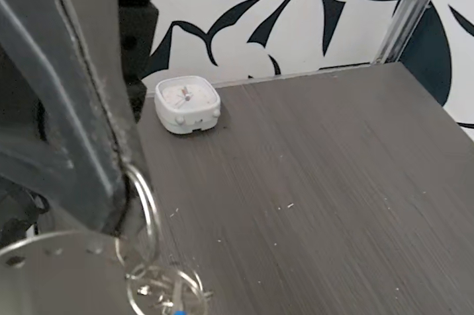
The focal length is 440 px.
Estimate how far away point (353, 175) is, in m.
0.667
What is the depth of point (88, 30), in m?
0.114
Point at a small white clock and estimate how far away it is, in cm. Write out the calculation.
Location: (187, 101)
Opposite edges: (187, 76), (187, 133)
Size in pixels = 133 − 76 = 57 px
Real size ≈ 9.2 cm
Distance = focal length × real size / size in pixels = 440 × 9.2 / 57 = 71.0 cm
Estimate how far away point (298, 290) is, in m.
0.534
